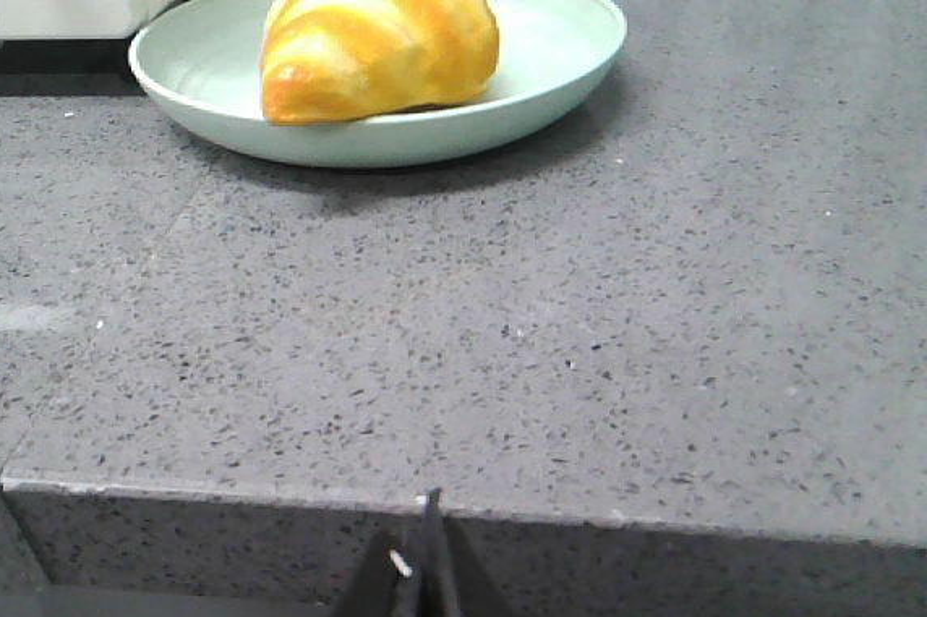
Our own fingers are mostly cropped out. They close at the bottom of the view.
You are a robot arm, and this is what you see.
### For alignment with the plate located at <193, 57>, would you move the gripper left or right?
Left.

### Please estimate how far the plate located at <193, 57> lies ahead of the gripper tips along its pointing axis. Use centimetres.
27.4 cm.

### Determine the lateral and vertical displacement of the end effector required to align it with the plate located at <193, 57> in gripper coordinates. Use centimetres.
Left by 9.6 cm, up by 7.6 cm.

